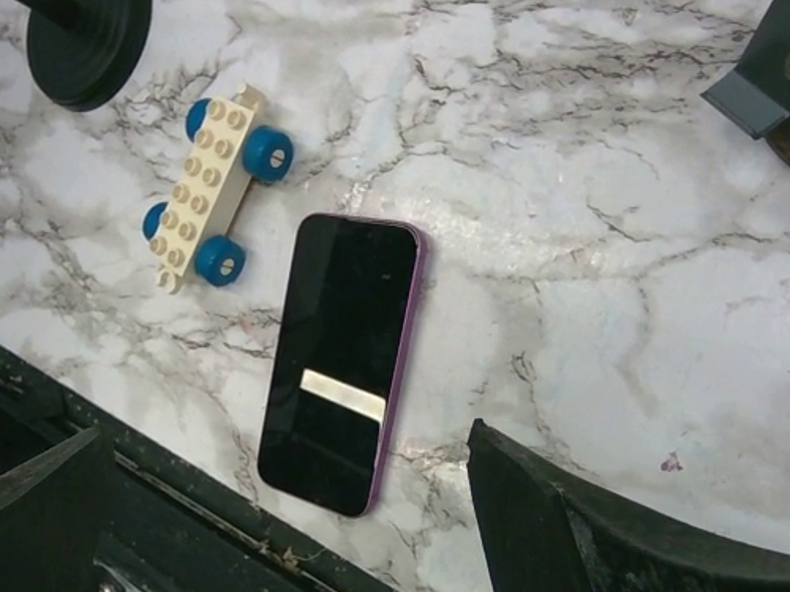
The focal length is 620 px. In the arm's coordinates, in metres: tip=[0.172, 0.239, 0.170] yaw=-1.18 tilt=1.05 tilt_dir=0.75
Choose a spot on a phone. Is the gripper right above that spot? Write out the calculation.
Phone: at (353, 278)
Spot straight below the gripper: (482, 425)
Offset right in the picture ~ -0.057 m
Offset up in the picture ~ 0.072 m
Picture right, in the arm's axes = (cos(yaw), sin(yaw)) = (cos(-1.18), sin(-1.18)) = (0.381, -0.925)
Picture up, in the arm's axes = (-sin(yaw), cos(yaw)) = (0.925, 0.381)
Move = offset right * picture right + offset up * picture up = -0.057 * (0.381, -0.925) + 0.072 * (0.925, 0.381) = (0.045, 0.080) m
New position = tip + move = (0.172, 0.239) + (0.045, 0.080) = (0.217, 0.319) m
Length of the move = sqrt(0.045**2 + 0.080**2) = 0.092 m
Lined up (within 0.02 m)? 0.092 >= 0.02, so no
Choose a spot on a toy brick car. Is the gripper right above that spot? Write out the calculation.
Toy brick car: at (237, 149)
Spot straight below the gripper: (482, 425)
Offset right in the picture ~ -0.113 m
Offset up in the picture ~ 0.144 m
Picture right, in the arm's axes = (cos(yaw), sin(yaw)) = (cos(-1.18), sin(-1.18)) = (0.381, -0.925)
Picture up, in the arm's axes = (-sin(yaw), cos(yaw)) = (0.925, 0.381)
Move = offset right * picture right + offset up * picture up = -0.113 * (0.381, -0.925) + 0.144 * (0.925, 0.381) = (0.090, 0.159) m
New position = tip + move = (0.172, 0.239) + (0.090, 0.159) = (0.262, 0.398) m
Length of the move = sqrt(0.090**2 + 0.159**2) = 0.183 m
Lined up (within 0.02 m)? 0.183 >= 0.02, so no
